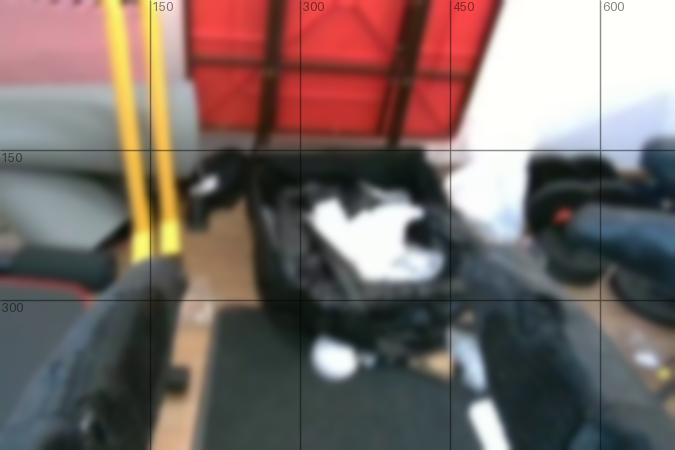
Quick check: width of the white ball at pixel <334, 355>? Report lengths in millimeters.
About 102 mm.
